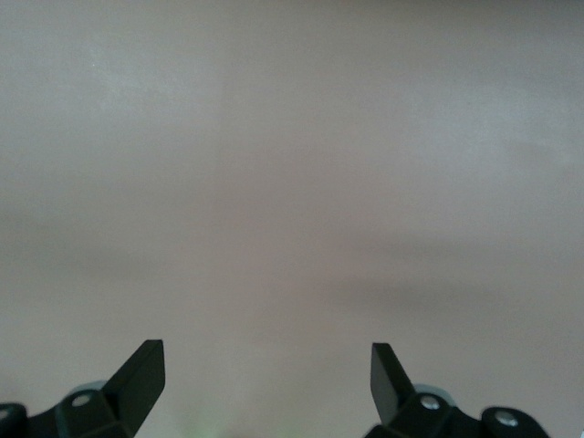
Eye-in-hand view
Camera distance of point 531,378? 25.3 inches
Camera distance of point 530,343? 24.8 inches
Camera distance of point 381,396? 5.2 inches
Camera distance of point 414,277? 23.7 inches
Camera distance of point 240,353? 24.6 inches
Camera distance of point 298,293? 23.8 inches
